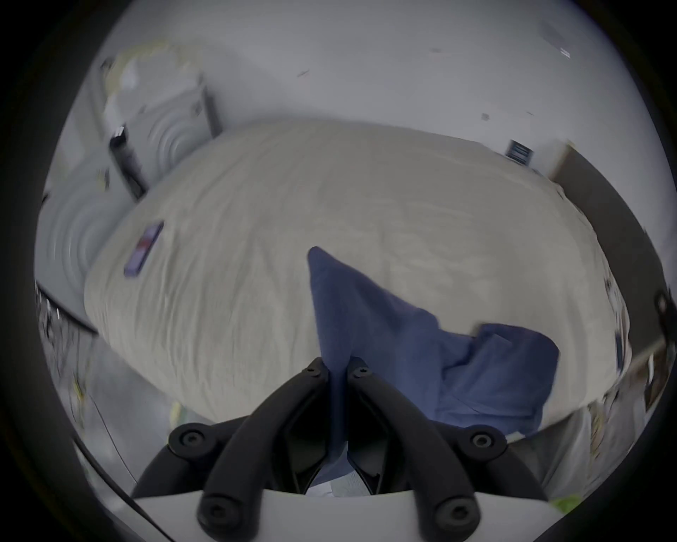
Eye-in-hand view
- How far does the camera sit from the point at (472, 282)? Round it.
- 0.31 m or so.
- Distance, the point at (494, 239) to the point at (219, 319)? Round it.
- Best guess: 0.57 m.
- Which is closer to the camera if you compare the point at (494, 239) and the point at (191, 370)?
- The nearer one is the point at (191, 370).
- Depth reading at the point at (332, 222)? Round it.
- Depth: 0.38 m.
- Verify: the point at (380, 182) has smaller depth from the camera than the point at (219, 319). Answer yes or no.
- no
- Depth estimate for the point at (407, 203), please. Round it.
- Looks like 0.41 m.
